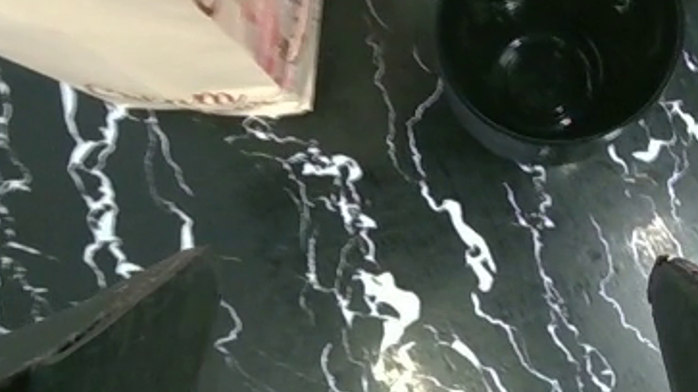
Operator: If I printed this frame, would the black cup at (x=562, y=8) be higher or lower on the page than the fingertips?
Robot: higher
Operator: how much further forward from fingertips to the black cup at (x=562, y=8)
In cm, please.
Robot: 19.3
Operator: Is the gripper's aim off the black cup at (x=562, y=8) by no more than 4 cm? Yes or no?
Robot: no
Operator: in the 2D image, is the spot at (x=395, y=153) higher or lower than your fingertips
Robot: higher
